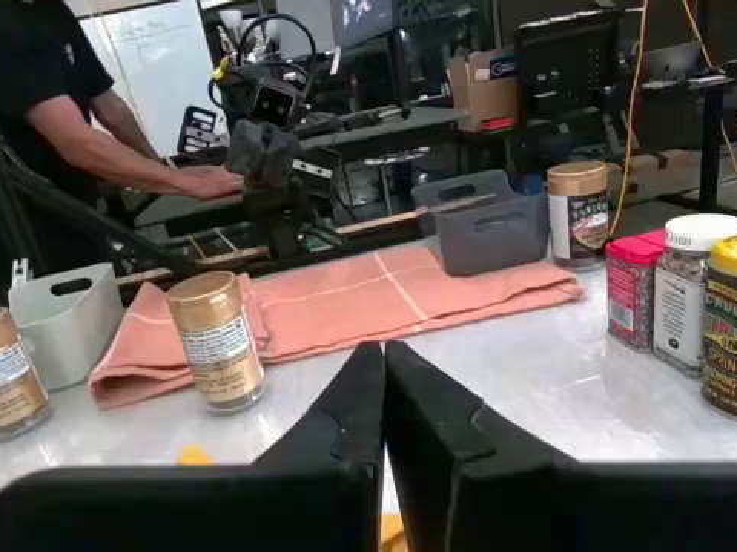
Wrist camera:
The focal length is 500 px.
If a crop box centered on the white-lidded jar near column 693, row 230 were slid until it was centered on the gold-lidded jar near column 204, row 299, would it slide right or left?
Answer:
Left
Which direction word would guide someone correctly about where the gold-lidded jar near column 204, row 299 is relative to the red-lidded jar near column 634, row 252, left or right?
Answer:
Left
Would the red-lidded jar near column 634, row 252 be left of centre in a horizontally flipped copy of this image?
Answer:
Yes
